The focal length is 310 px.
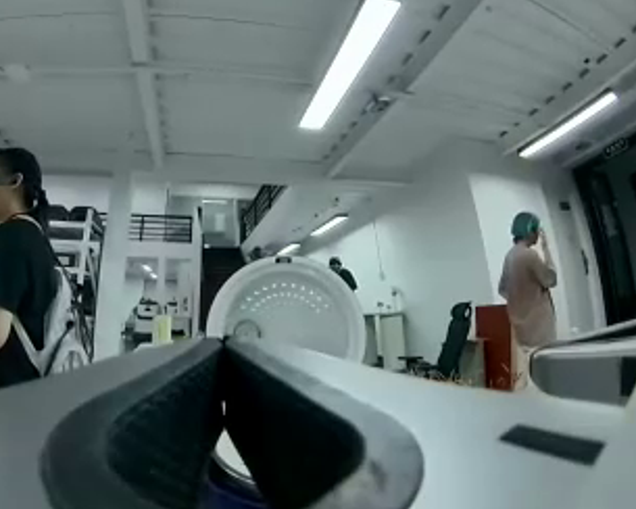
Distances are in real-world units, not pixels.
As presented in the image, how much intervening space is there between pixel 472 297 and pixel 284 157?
2.603 meters

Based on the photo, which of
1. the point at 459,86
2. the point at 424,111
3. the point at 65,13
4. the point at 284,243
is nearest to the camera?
the point at 65,13

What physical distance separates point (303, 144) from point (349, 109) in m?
0.748

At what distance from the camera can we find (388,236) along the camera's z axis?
471.8cm

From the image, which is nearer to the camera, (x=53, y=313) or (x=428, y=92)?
(x=53, y=313)

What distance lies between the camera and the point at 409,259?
4372mm

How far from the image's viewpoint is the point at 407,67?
2.276 meters

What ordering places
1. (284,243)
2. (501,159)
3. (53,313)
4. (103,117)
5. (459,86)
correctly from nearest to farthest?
(53,313)
(103,117)
(459,86)
(501,159)
(284,243)

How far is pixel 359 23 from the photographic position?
54.34 inches

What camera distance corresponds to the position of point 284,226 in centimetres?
515.1

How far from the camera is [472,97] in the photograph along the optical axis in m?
2.851

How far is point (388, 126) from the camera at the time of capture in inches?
124.66

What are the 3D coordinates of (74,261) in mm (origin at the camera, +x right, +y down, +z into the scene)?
(-2135, 160, 2281)

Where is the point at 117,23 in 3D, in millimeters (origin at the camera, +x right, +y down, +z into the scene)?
(-1198, -1458, 1363)

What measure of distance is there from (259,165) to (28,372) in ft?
10.747

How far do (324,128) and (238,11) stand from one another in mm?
1637

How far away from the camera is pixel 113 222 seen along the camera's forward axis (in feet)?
9.010

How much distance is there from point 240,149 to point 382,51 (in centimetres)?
181.8

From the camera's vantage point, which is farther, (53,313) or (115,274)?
(115,274)

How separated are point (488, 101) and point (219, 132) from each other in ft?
9.077

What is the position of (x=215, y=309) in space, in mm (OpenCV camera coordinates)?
(-166, 98, 517)

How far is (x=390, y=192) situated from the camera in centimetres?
462.8

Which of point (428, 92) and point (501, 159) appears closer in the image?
point (428, 92)
